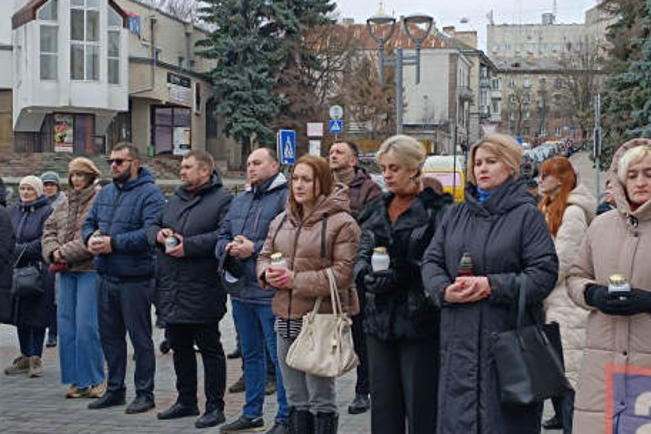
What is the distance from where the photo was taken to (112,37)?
2071 inches

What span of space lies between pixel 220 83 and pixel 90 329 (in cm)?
4778

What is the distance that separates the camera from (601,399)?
494 cm

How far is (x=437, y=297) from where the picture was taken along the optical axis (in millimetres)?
5010

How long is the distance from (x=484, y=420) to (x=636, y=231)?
1.15 metres

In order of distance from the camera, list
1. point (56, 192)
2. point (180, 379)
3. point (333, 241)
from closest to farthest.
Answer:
point (333, 241) → point (180, 379) → point (56, 192)

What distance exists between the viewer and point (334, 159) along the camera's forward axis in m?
9.21

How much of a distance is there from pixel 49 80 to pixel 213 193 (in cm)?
4410

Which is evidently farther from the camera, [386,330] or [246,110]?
[246,110]

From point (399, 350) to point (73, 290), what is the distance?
4.83 metres

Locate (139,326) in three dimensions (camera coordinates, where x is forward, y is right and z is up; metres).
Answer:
(9.09, -1.65, -0.97)

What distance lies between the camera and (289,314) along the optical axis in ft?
21.5

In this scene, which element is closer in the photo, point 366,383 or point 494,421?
point 494,421

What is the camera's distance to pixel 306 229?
658 cm

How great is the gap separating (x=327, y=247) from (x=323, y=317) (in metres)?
0.46

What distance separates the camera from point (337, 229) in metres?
6.50

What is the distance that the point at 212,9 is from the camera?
187ft

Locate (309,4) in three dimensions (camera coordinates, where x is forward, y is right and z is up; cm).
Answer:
(5759, -92, 1184)

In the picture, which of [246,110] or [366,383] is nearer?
[366,383]

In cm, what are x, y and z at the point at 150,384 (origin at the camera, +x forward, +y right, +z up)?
(917, -156, -150)

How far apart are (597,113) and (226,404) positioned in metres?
15.3

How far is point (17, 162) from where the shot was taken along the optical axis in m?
49.8

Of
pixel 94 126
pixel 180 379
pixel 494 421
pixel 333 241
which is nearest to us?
pixel 494 421
